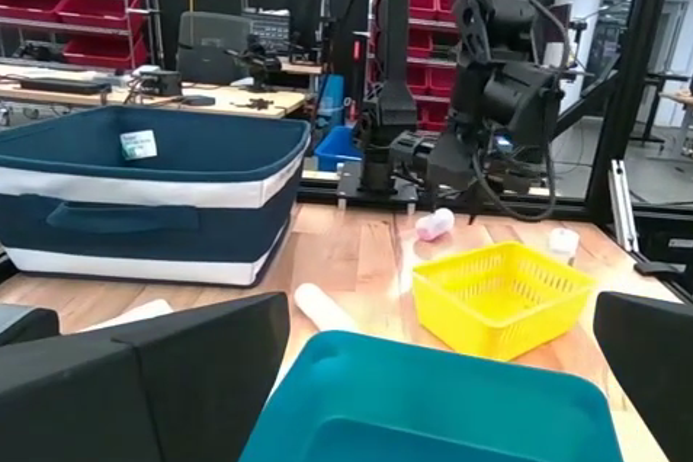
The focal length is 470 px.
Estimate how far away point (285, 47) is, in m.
3.69
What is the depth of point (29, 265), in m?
0.45
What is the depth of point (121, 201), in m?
0.40
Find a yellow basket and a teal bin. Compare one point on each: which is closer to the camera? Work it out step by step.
Yellow basket: at (499, 297), depth: about 50.7 cm
Teal bin: at (395, 417), depth: about 32.1 cm
Comparison: 32.1 < 50.7
Closer to the camera: teal bin
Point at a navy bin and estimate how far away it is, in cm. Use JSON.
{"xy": [176, 215], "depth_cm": 41.5}
